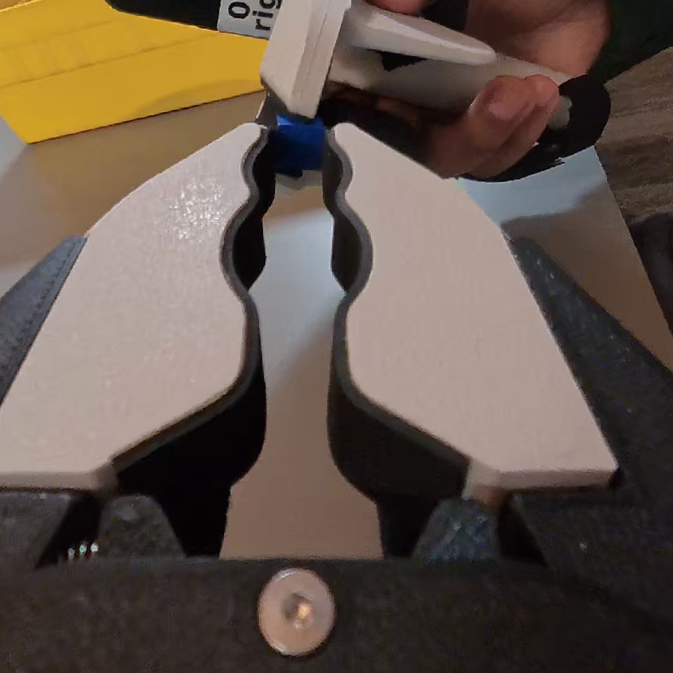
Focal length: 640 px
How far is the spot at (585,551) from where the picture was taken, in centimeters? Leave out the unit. 6.5
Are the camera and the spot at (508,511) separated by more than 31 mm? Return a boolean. True
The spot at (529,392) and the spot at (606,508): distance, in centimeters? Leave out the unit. 1.4
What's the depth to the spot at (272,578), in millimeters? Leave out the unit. 59
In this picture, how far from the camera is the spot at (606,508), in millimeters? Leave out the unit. 68
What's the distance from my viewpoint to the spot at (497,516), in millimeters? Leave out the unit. 70
